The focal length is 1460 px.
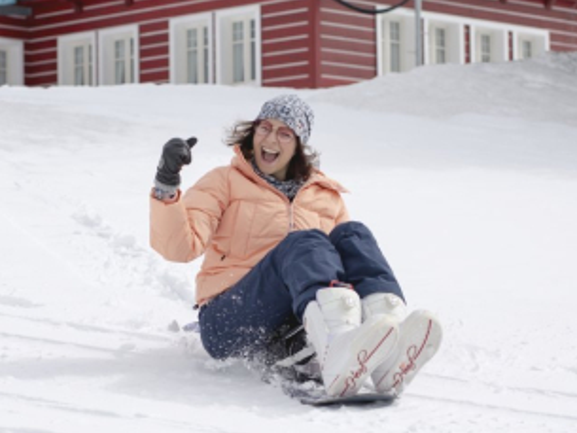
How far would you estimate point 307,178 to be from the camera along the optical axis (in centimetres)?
561

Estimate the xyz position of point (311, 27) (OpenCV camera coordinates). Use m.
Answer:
(0.36, -2.98, 22.86)

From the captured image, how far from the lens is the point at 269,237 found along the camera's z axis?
219 inches

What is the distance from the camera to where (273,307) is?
17.3ft

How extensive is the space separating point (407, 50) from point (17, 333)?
19.0 m

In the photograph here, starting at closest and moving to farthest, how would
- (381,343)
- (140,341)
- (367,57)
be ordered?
(381,343), (140,341), (367,57)

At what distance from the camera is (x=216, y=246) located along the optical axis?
560 cm

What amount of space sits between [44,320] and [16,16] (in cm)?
2113

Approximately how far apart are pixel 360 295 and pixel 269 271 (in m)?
0.36

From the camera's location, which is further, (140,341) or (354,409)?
(140,341)

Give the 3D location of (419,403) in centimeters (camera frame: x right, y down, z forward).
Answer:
(46, 65, 512)

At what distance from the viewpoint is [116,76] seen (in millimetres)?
25963

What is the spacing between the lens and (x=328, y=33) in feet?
75.8

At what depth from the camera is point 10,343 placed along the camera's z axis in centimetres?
591

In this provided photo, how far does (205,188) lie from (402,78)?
12.2 metres

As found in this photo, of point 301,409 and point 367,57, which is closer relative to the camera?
point 301,409

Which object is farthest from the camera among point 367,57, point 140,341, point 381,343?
point 367,57

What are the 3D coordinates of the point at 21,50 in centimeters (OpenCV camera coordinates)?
(-497, -310, 2705)

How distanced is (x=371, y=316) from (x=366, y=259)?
29 centimetres

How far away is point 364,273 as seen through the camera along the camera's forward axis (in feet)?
16.9

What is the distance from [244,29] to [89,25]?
354cm

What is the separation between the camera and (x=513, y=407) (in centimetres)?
511
